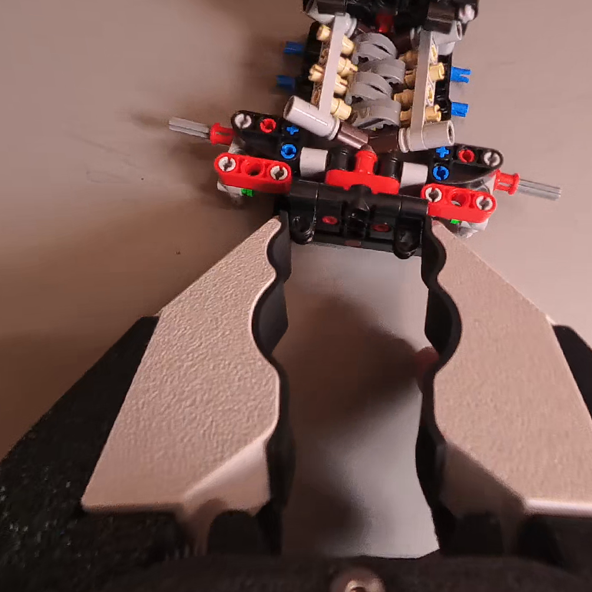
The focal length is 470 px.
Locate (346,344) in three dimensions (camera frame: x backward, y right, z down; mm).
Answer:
(-160, 19, 15)

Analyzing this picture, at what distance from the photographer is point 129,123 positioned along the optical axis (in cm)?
18.3

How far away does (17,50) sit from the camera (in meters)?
0.19

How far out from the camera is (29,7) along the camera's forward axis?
0.20m

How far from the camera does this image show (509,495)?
62mm

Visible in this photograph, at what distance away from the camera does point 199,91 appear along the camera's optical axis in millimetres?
184

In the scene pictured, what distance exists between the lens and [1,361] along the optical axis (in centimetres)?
16.7

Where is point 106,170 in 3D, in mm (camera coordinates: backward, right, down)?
(-179, -65, -46)

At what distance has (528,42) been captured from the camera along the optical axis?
0.18 meters

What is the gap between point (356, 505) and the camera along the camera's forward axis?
0.15 m

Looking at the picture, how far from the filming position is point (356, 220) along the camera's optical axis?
0.14 metres
